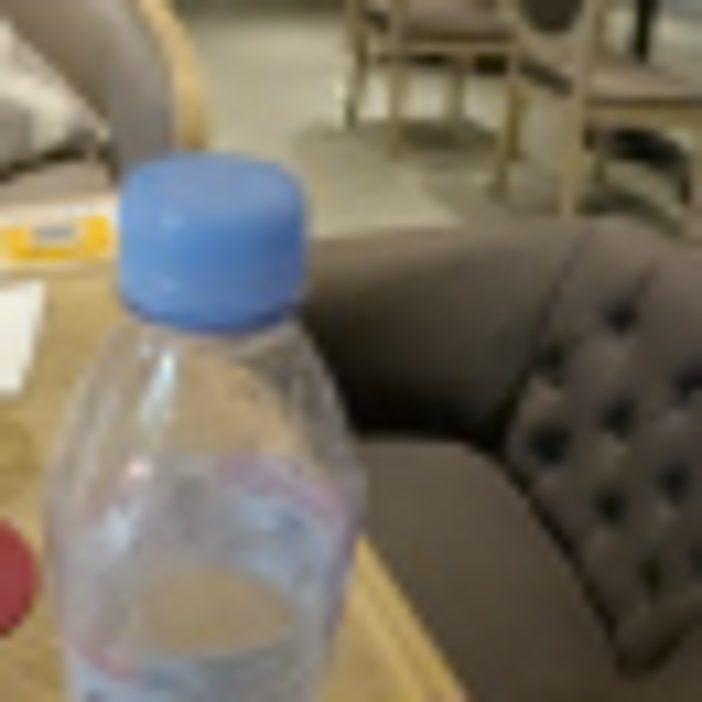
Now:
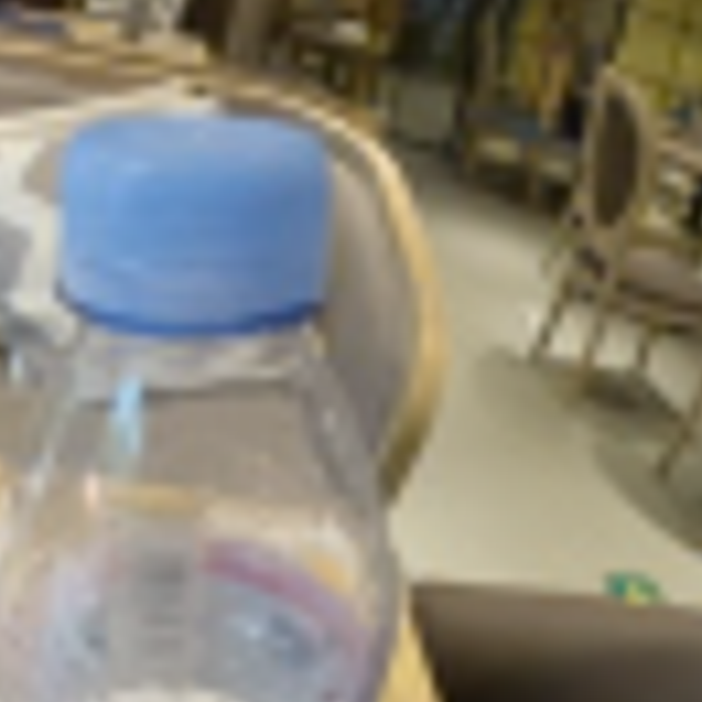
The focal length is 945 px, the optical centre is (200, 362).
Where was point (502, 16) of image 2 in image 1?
out of view
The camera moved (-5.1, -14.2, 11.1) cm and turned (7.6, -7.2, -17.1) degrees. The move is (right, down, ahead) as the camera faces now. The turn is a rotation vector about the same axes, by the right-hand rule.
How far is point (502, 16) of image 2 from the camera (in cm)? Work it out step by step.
Same point in image 1: out of view, so can't triangulate
Depth by eye ≈ 575.1 cm
